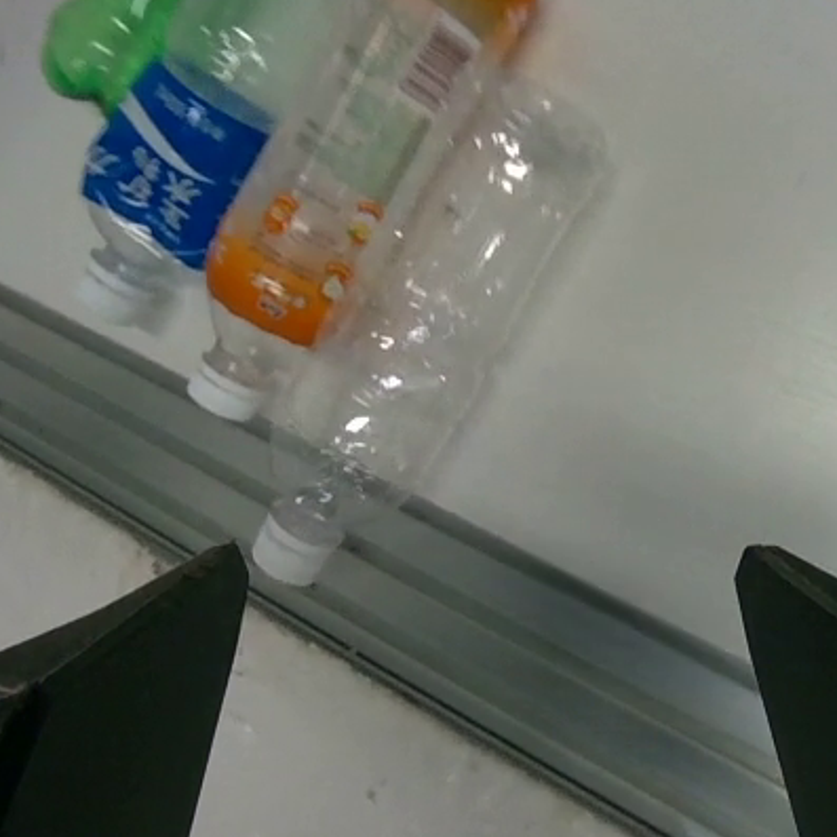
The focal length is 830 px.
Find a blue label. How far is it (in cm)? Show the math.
Pixel: (167, 163)
Endpoints: (138, 224), (205, 99)
Apparent size = √((205 − 138)² + (224 − 99)²) = 142 px
Actual size ≈ 6.0 cm
Depth = focal length × actual size ÷ apparent size = 830 × 6.0 ÷ 142 = 35.1 cm
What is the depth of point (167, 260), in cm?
36.2
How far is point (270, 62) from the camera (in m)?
0.33
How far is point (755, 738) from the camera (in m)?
0.30
